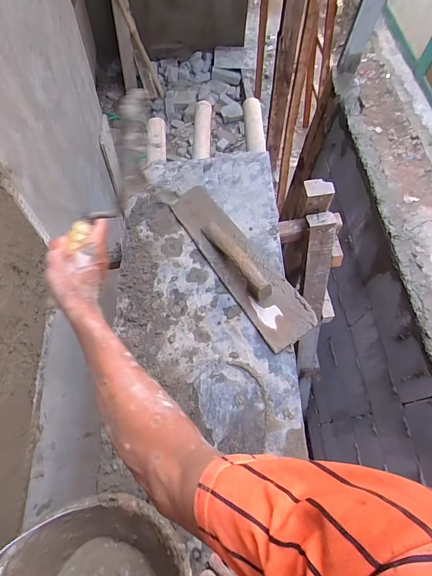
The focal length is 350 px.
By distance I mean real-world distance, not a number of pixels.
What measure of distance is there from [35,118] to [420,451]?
1.29 m

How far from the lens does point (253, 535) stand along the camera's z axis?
247 millimetres

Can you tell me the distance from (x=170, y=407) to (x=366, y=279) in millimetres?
1004

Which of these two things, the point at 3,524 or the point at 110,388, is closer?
the point at 110,388

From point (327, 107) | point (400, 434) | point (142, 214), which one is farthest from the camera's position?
point (327, 107)

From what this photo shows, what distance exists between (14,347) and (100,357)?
0.34m

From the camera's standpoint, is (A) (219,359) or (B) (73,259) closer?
(B) (73,259)

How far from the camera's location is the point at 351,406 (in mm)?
1363

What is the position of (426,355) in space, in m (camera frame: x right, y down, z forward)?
(0.544, 0.174, 0.912)

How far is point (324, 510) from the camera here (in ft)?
0.72

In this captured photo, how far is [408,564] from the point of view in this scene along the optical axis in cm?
17.0

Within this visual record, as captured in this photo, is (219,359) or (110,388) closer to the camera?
(110,388)

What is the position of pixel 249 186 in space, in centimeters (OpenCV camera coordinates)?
(8.9, -27.4, 92.5)

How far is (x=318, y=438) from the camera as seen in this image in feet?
5.26

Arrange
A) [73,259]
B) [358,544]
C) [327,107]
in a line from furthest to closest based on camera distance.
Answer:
1. [327,107]
2. [73,259]
3. [358,544]

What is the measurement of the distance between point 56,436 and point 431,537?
34.00 inches

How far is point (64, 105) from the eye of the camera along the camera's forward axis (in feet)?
3.23

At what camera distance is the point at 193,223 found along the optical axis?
867mm

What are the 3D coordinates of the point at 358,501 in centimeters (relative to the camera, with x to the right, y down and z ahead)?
(8.5, 12.7, 21.1)

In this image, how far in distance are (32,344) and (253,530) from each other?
0.62m

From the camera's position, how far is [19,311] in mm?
660

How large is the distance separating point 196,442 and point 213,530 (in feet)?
0.30

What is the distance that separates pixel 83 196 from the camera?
3.639ft
